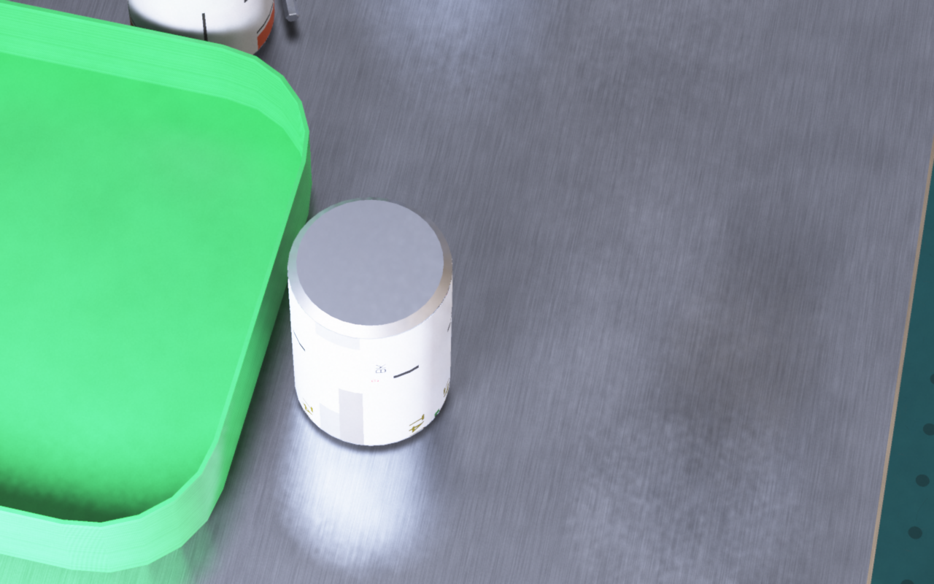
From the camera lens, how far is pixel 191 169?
59.69 inches

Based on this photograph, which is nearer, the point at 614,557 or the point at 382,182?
the point at 614,557

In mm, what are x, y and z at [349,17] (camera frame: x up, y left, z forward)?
(141, 60, 1569)

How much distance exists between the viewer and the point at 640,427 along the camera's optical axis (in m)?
1.450

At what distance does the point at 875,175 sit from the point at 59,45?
41.4cm

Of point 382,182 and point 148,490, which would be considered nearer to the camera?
point 148,490

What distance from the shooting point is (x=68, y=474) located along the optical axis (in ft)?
4.688

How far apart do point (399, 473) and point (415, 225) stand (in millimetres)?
130

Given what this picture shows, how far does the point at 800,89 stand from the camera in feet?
5.087

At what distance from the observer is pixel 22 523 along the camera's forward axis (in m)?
1.376

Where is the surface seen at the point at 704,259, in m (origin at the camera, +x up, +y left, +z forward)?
(0.016, -0.117, 1.498)

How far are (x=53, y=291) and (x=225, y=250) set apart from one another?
0.281 feet

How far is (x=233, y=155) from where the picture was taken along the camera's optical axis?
1521 millimetres

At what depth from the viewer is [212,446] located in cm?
138.8

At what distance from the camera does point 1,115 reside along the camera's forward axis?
5.022 ft

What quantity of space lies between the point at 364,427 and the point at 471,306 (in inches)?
3.78

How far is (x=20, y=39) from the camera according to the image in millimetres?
1536

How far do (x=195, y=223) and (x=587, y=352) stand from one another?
204 mm

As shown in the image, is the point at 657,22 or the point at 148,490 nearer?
the point at 148,490

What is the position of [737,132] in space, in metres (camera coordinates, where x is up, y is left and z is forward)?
(0.080, -0.136, 1.537)

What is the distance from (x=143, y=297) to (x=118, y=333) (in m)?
0.023
